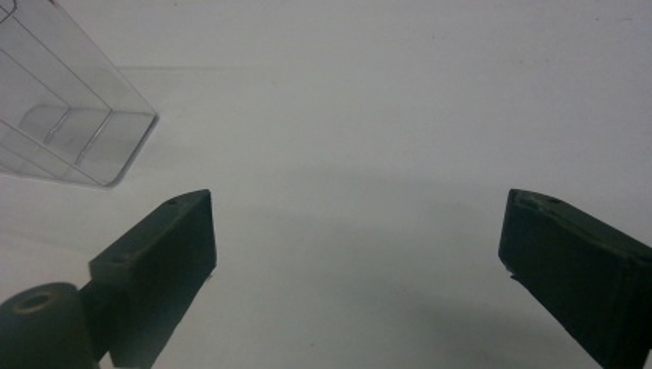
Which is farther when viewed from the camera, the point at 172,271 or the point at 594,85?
the point at 594,85

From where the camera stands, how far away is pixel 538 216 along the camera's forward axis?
0.257ft

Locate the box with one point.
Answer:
(60, 116)

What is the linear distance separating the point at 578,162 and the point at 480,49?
0.086 m

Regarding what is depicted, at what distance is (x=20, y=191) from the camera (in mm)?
219

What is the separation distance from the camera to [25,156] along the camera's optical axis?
18.8 cm

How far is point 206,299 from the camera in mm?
150

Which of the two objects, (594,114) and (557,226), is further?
(594,114)

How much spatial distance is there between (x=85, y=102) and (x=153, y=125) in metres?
0.046

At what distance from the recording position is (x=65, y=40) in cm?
17.7

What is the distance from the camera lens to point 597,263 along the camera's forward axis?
6.4 centimetres

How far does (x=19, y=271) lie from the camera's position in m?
0.185

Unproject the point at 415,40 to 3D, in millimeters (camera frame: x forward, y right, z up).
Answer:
(208, 57, 90)

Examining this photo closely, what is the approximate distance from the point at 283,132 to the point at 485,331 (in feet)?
0.450

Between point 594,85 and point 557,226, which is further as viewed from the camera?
point 594,85

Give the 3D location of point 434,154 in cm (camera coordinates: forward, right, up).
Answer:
(16.3, 5.4, 1.5)

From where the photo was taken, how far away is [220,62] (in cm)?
24.2

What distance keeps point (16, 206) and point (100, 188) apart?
0.205ft
